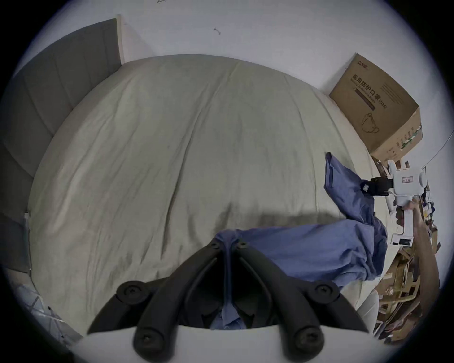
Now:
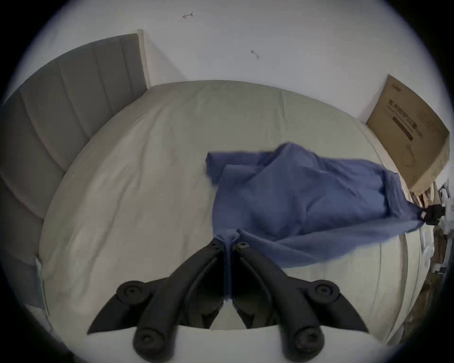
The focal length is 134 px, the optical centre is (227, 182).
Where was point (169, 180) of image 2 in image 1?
[130, 117]
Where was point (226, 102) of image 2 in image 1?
[182, 70]
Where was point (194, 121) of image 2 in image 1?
[154, 84]
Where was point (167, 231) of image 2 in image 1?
[124, 141]
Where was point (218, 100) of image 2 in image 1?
[176, 69]
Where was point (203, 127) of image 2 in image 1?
[159, 86]
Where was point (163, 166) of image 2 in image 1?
[128, 110]
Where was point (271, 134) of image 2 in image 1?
[209, 88]
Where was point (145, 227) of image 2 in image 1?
[112, 142]
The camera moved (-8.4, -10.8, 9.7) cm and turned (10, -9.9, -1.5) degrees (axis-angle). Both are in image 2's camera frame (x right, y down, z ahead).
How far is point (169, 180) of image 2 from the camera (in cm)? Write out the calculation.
Match in image 1: (130, 117)
Lens distortion: too large to triangulate
Estimated depth ≈ 19.6 cm
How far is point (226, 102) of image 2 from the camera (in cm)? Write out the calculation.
Match in image 1: (182, 70)
Lens distortion: too large to triangulate
Estimated depth ≈ 37.5 cm
